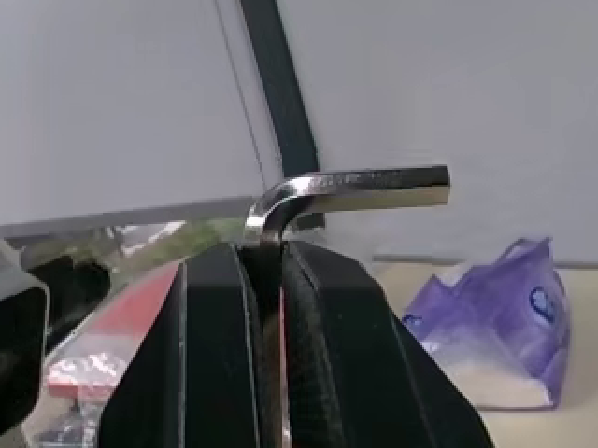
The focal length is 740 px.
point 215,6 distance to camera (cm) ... 89.8
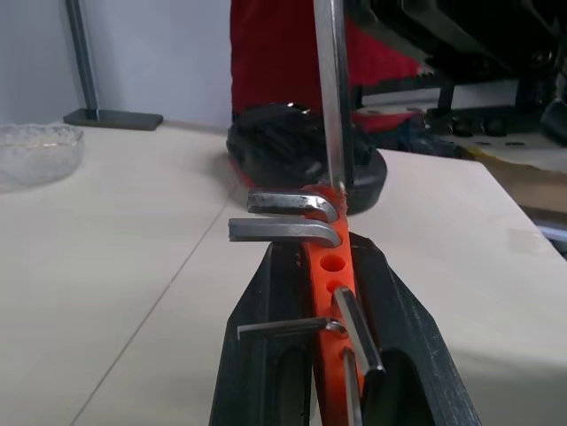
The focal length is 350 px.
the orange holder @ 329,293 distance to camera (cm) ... 6.6
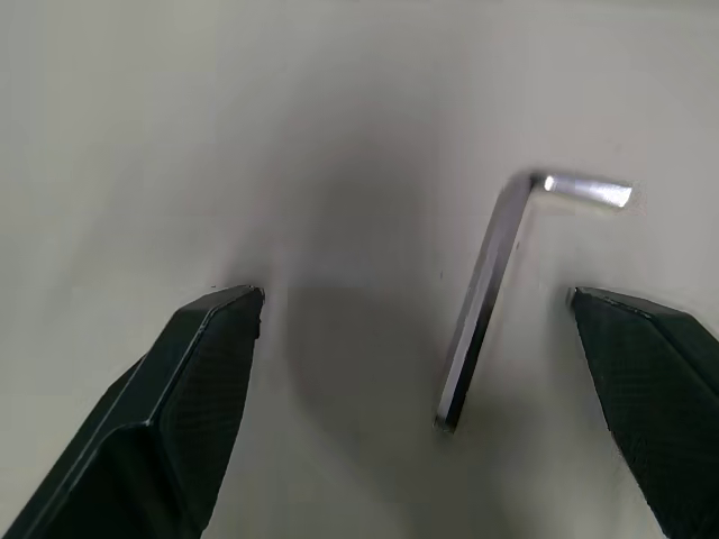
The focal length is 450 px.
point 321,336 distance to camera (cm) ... 10.5
